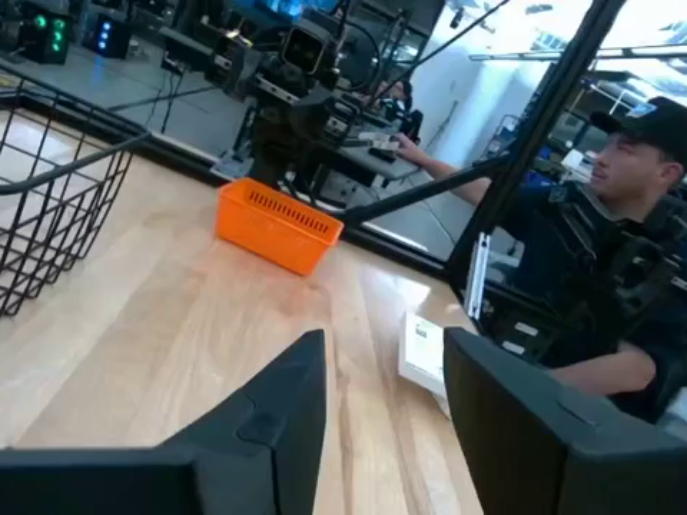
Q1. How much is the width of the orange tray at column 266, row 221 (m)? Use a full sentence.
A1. The width of the orange tray at column 266, row 221 is 0.135 m.

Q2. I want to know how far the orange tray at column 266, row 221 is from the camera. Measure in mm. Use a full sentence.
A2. The depth of the orange tray at column 266, row 221 is 544 mm.

